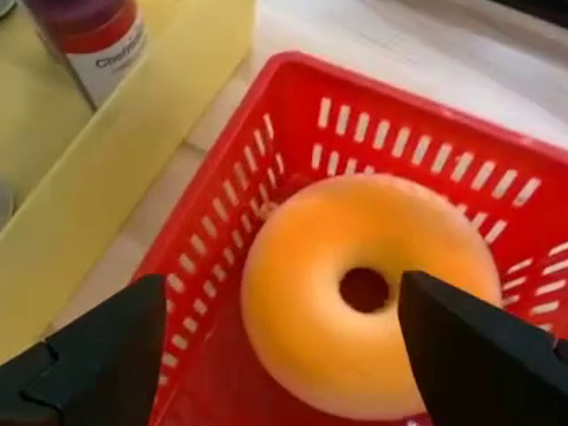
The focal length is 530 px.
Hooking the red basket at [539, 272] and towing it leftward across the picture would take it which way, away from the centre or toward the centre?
Toward the centre
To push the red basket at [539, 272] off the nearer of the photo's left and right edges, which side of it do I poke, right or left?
Left
